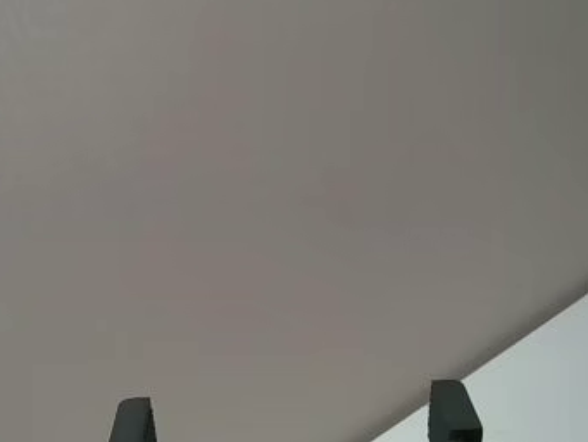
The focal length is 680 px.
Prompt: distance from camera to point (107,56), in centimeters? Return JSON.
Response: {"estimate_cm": 37.2}

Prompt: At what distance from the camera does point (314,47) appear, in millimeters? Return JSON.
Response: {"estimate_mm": 435}

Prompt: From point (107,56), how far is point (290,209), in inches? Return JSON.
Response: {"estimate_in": 6.1}

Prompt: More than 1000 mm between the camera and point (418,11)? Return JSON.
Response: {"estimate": false}

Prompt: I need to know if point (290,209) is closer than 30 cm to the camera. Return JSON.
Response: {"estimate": false}

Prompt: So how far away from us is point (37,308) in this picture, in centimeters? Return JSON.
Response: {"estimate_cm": 38.4}

